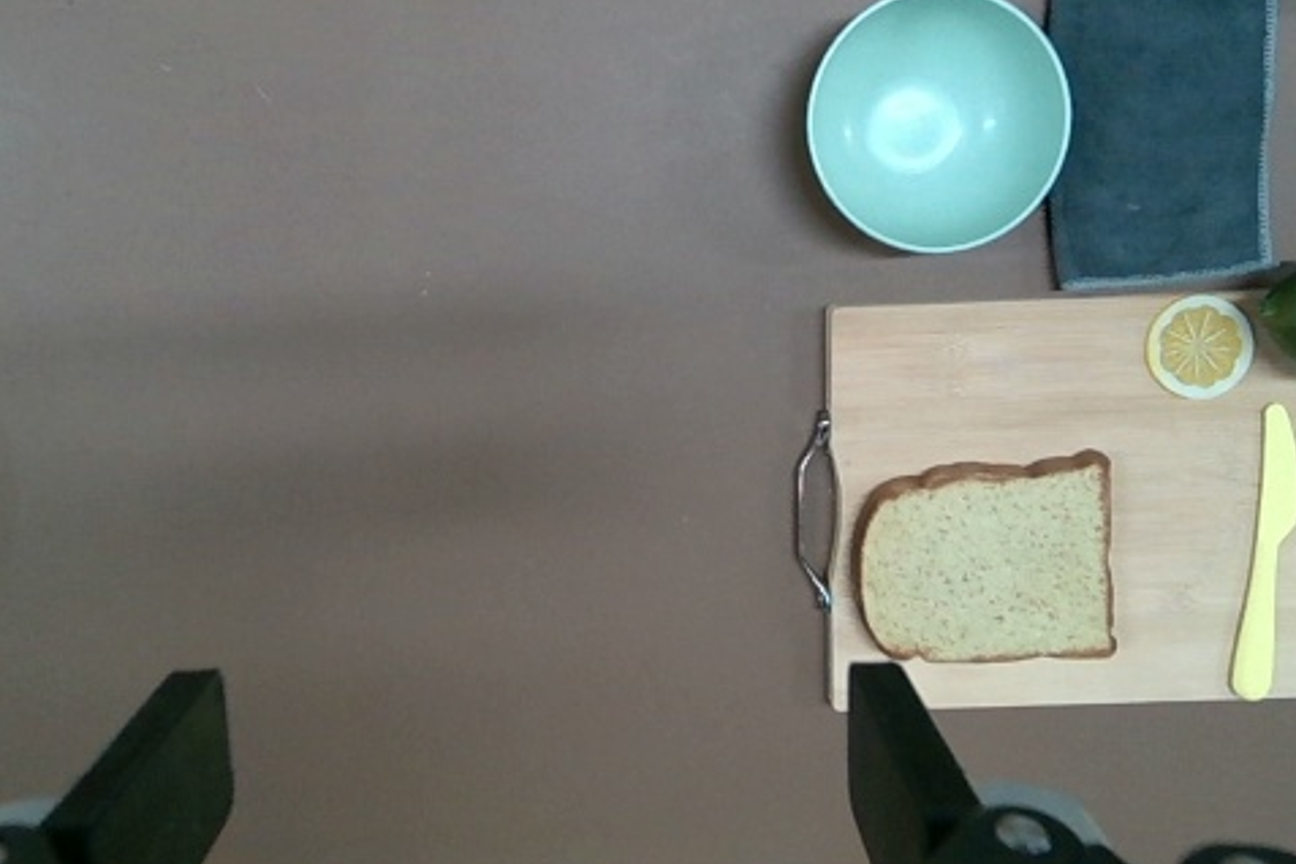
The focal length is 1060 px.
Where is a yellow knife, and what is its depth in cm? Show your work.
Pixel: (1278, 495)
Opposite edges: (1251, 699), (1287, 414)
Apparent span = sqrt((1287 - 1251)^2 + (699 - 414)^2) = 287 px
Physical span: about 16.8 cm
Distance = focal length * physical span / apparent span = 1060 * 16.8 / 287 = 62.0 cm
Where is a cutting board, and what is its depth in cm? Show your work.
Pixel: (960, 381)
Opposite edges: (1118, 297), (1122, 702)
Apparent span = sqrt((1122 - 1118)^2 + (702 - 297)^2) = 405 px
Physical span: about 23.6 cm
Distance = focal length * physical span / apparent span = 1060 * 23.6 / 405 = 61.8 cm
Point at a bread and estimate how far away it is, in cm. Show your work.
Pixel: (982, 563)
Opposite edges: (853, 564), (1108, 553)
Apparent span = sqrt((1108 - 853)^2 + (564 - 553)^2) = 255 px
Physical span: about 14.0 cm
Distance = focal length * physical span / apparent span = 1060 * 14.0 / 255 = 58.2 cm
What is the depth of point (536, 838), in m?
0.625
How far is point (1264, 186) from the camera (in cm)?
58.2
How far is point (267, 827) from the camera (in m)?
0.624
